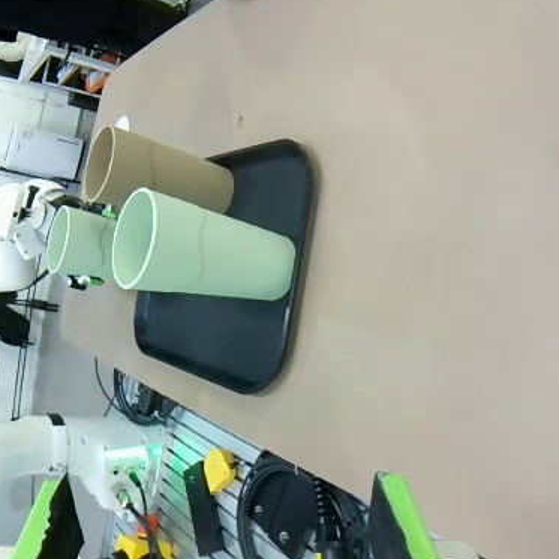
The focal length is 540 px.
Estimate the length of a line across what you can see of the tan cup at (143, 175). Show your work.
Physical size: about 17.3 cm
Opposite edges: (87, 160), (231, 200)
Apparent size = sqrt((231 - 87)^2 + (200 - 160)^2) = 149 px
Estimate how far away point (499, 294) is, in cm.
33.5
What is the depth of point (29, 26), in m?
2.02
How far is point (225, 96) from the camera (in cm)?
66.4
